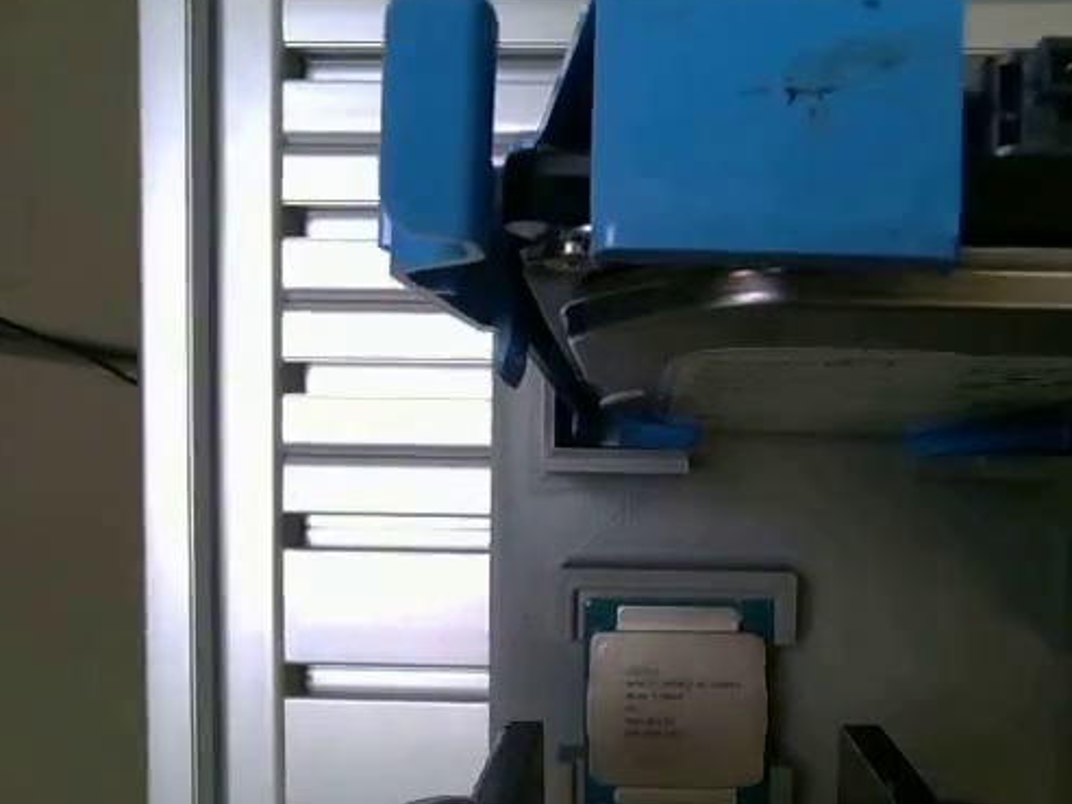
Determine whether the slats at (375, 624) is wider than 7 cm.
No.
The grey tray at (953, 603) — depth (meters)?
Around 0.210 m.
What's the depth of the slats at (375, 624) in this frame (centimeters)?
22.1 cm or so.
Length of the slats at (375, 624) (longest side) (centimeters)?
Looks like 5.3 cm.
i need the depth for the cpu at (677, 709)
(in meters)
Somewhere near 0.197 m.
